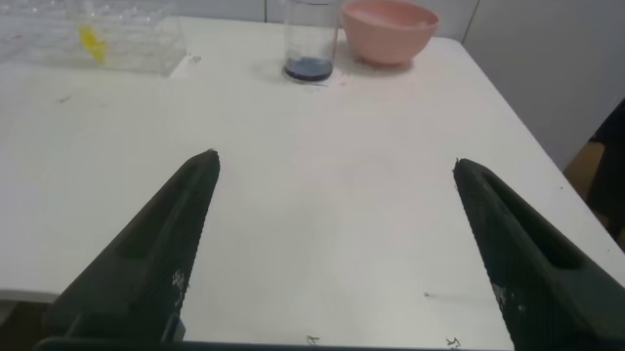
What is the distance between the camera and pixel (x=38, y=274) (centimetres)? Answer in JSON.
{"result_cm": 22.1}
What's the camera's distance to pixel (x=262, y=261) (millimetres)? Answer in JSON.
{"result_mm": 240}
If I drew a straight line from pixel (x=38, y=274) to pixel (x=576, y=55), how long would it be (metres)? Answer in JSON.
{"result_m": 0.910}
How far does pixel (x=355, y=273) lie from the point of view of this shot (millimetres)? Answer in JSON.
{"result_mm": 238}
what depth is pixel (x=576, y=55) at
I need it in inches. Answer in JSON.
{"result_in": 25.4}
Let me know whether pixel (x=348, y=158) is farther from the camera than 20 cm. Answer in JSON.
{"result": true}
